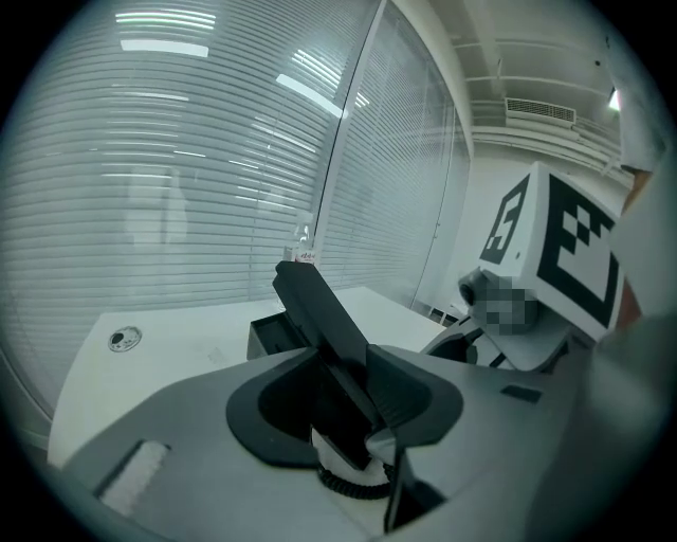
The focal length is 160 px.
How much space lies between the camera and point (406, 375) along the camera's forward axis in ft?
0.209

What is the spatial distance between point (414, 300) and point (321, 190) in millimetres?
1239

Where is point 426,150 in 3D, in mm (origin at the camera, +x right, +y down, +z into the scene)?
(512, -710, 750)

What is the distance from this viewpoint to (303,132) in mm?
343

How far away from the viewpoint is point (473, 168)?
5.312ft

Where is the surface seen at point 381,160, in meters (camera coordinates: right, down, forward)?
(0.163, -0.440, 0.556)

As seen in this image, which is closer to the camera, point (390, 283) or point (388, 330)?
point (388, 330)

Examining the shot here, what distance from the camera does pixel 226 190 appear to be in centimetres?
28.6

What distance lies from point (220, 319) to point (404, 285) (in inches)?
41.32

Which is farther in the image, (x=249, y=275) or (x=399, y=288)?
(x=399, y=288)

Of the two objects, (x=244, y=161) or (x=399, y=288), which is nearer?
(x=244, y=161)

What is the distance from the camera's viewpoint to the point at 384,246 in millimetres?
753

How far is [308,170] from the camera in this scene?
0.399 meters

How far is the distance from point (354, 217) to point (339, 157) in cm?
22.1

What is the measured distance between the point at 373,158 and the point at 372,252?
1.283 ft

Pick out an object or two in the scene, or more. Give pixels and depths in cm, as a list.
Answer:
- handset (316, 317): 10.7 cm

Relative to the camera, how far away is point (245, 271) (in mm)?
378

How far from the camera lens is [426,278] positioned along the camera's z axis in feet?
4.499
